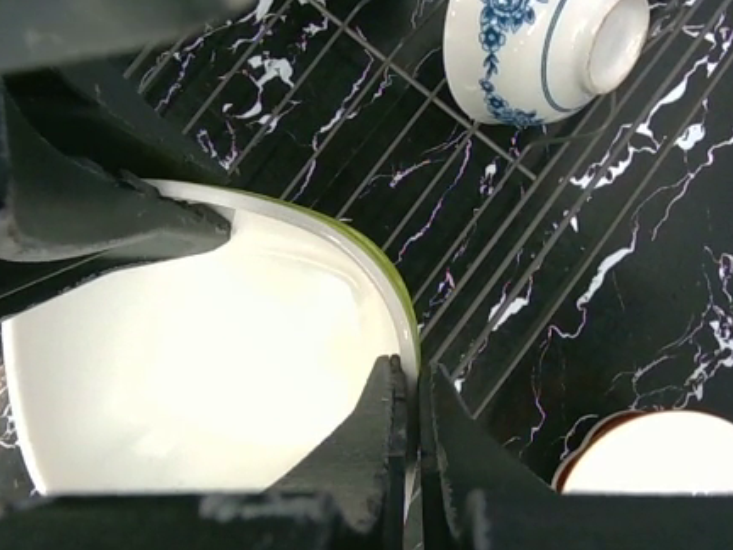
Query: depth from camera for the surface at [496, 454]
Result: It's about 0.09 m away.
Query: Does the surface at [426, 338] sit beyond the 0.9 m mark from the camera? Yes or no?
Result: no
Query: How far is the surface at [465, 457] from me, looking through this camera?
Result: I'd estimate 0.09 m.
